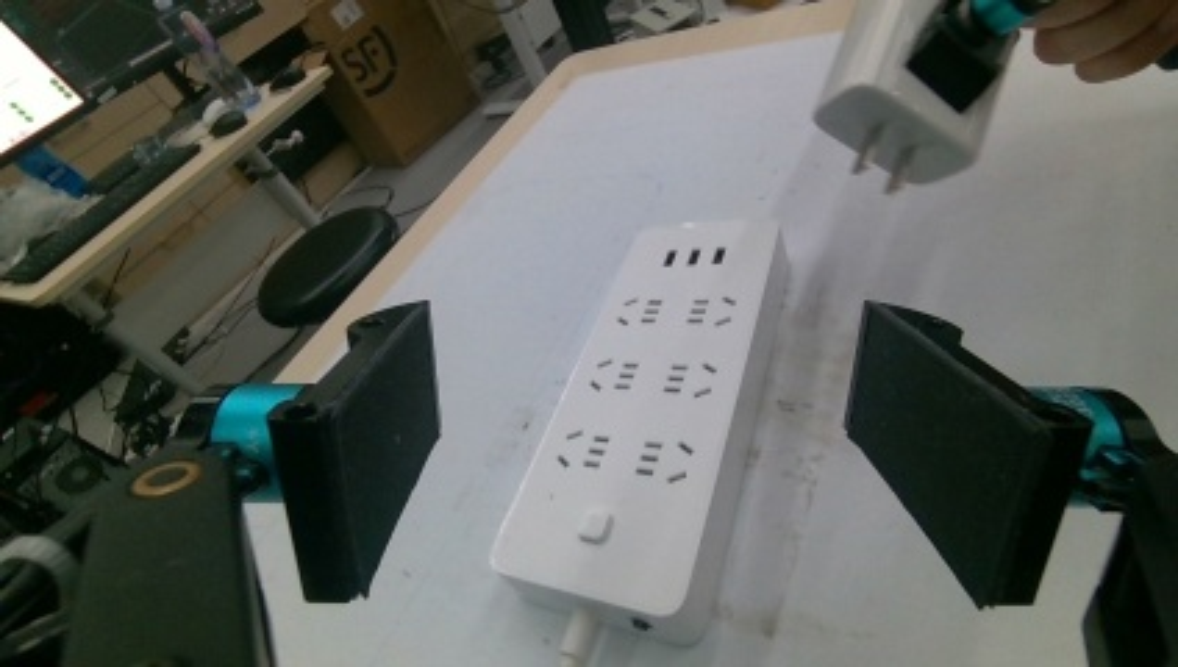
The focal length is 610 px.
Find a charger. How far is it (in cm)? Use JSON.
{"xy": [907, 84], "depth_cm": 17.1}
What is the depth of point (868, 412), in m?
0.104
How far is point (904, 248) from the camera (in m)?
0.316
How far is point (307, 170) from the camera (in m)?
2.516
